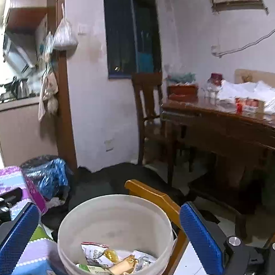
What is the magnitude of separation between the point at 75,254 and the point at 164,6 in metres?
2.41

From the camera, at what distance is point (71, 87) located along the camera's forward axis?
46.17 inches

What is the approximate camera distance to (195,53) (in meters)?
1.74

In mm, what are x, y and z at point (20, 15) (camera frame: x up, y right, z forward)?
(1208, -1022, 1097)

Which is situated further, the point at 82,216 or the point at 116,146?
the point at 116,146

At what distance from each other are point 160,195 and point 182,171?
1.31 meters

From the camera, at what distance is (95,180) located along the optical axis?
3.920ft

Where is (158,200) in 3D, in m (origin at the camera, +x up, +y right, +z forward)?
(-0.160, 0.057, 0.430)

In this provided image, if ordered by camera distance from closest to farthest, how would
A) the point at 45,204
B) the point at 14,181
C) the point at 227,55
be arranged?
the point at 14,181, the point at 45,204, the point at 227,55

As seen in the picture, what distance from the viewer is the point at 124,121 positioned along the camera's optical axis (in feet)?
5.18

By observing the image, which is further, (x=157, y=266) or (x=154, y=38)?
(x=154, y=38)

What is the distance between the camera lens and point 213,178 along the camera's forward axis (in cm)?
114.8

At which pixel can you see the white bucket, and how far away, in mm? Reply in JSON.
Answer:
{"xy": [78, 233], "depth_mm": 381}

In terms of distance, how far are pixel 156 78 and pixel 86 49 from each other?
0.77 metres

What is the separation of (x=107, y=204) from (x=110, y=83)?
3.811 ft

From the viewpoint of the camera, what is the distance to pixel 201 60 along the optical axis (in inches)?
66.92

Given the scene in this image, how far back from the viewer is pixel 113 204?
43.2 cm

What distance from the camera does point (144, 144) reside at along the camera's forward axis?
1.72 meters
